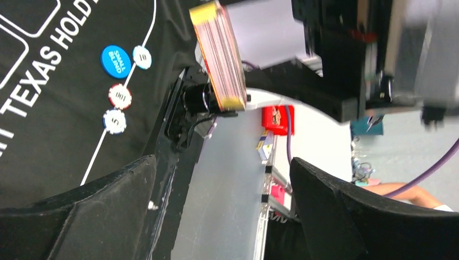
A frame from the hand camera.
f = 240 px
Operator: Lateral shift needed to align the end effector with the blue disc located at (115, 59)?
Robot: 0.172 m left.
Operator: The blue disc located at (115, 59): how far in front of the fingers, along the direction the hand points?
Robot: 0.240 m.
